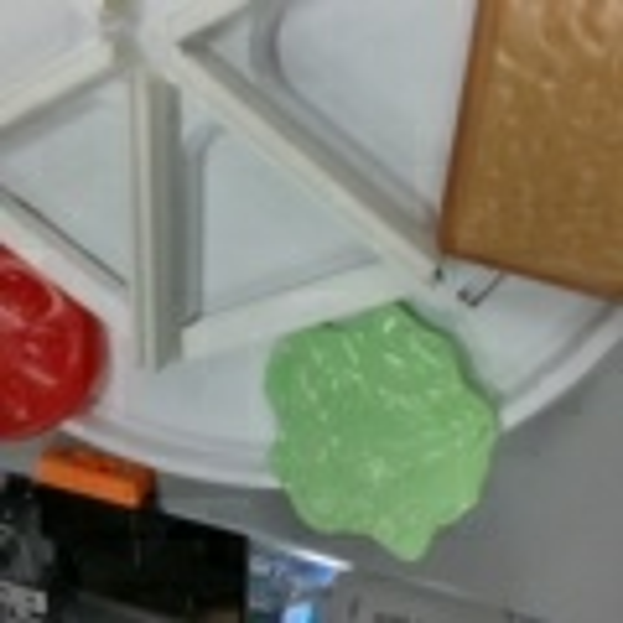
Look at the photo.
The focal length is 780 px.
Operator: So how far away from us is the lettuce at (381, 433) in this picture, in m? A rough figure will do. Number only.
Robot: 0.22
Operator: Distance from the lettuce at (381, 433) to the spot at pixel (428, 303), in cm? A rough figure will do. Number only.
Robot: 4
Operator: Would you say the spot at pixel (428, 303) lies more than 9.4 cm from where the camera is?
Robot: Yes.
